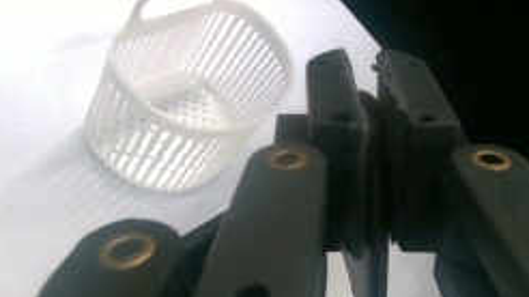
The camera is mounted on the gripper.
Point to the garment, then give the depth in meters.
No garment in view, so I can't say.
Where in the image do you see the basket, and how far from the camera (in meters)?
(188, 93), 0.397 m
